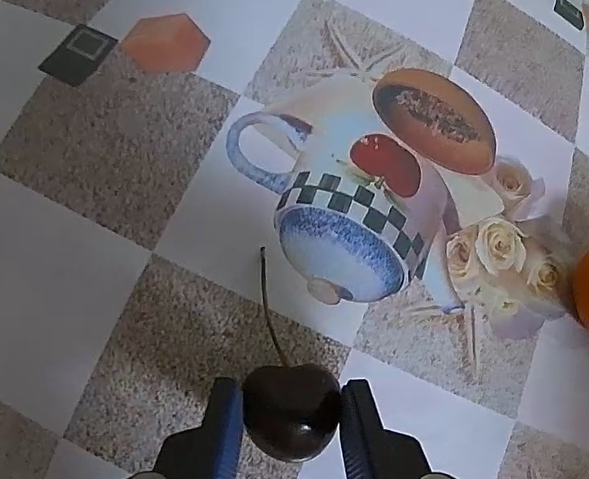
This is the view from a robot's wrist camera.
Is the separation between the spot at 527,213 and the camera under 33 centimeters?
Answer:
yes
Is the separation between the spot at 264,297 and the camera under 6 centimeters?
Answer:
no
Is the separation between the spot at 475,9 and the camera under 37 centimeters?
Answer:
yes
Is the separation between the spot at 105,322 and the camera under 20 centimeters?
Answer:
yes
Is the separation between the spot at 352,322 and the camera under 30 centimeters?
Answer:
yes
